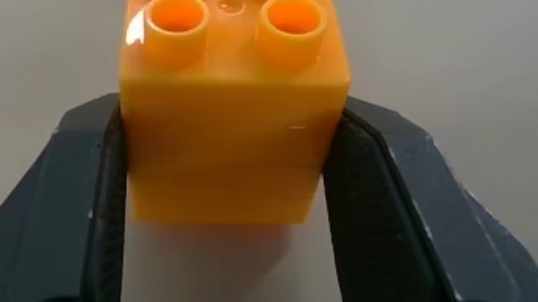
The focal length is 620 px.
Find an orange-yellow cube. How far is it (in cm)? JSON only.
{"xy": [233, 57], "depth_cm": 8.6}
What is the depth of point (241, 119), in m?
0.089
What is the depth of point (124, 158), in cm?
9.2
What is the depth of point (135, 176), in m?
0.100
